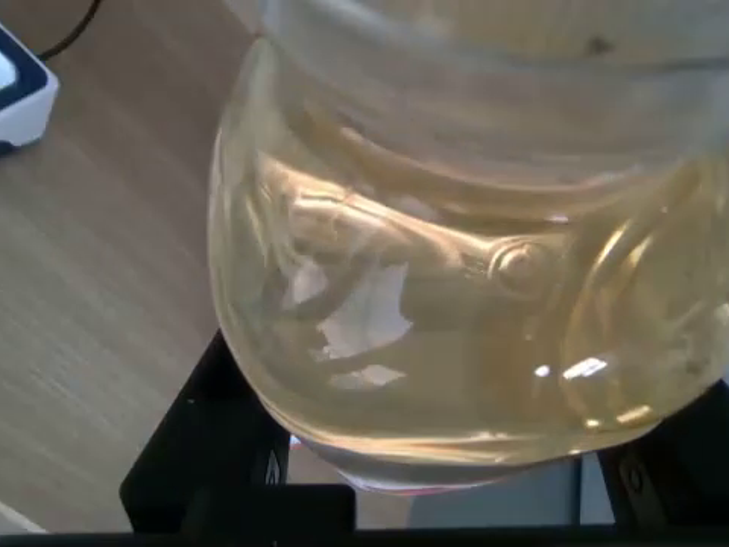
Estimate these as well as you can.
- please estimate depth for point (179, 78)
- Depth: 46 cm.
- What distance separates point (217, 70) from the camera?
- Point (217, 70) sits about 50 cm away.
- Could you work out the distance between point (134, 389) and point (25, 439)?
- About 7 cm apart.
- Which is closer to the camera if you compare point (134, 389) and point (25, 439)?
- Should be point (25, 439).
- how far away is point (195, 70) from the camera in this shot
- The camera is 47 cm from point (195, 70).
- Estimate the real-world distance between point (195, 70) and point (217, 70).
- Roughly 3 cm in a straight line.
